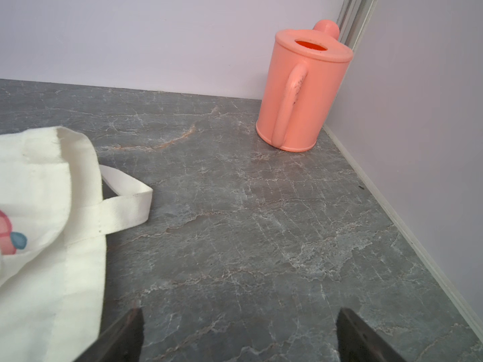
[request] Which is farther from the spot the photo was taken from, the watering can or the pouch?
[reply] My answer is the watering can.
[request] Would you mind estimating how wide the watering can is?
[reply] Around 89 mm across.
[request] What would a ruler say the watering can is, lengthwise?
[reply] Around 202 mm, longest side.
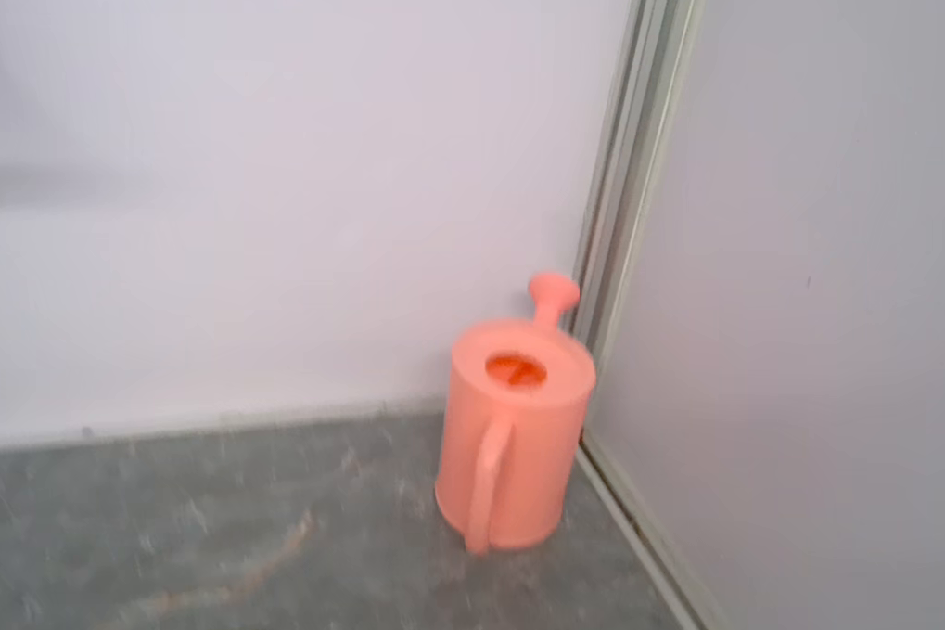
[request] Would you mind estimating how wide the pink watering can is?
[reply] Around 87 mm across.
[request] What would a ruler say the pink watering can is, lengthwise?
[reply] Around 199 mm, longest side.
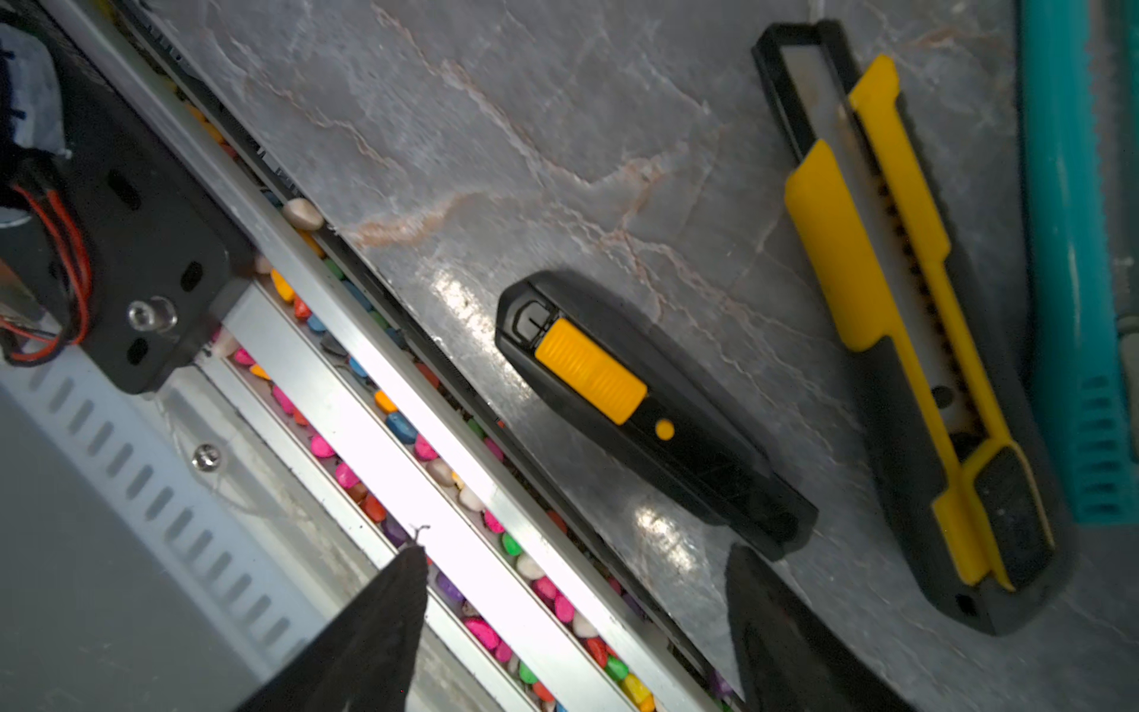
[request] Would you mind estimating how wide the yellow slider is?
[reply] Around 14 mm across.
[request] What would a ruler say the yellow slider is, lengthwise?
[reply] Around 31 mm, longest side.
